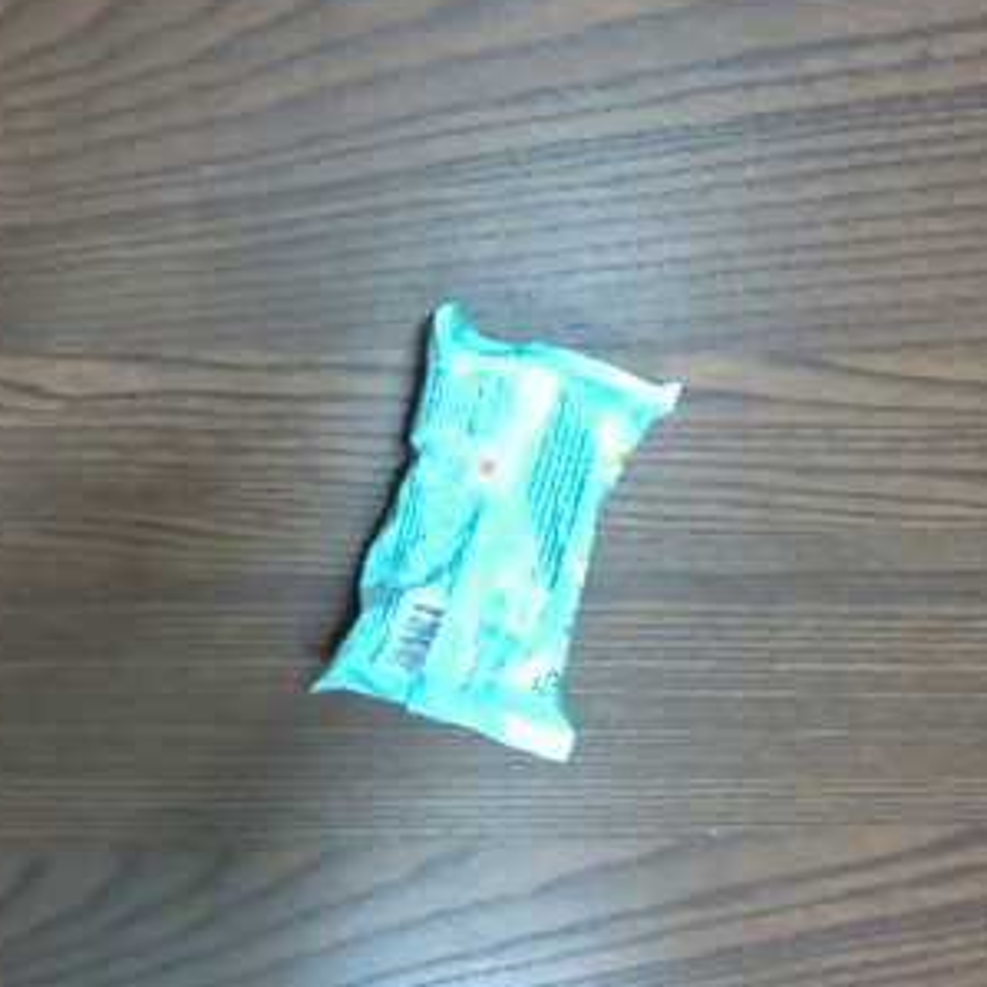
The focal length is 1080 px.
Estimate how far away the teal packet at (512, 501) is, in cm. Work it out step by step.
True size ≈ 12.0 cm
Endpoints: (442, 718), (561, 351)
Size in pixels = sqrt((561 - 442)^2 + (718 - 351)^2) = 386 px
Distance = focal length * true size / size in pixels = 1080 * 12.0 / 386 = 33.6 cm
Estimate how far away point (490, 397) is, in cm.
32.5
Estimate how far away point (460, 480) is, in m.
0.330
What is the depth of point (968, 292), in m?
0.362
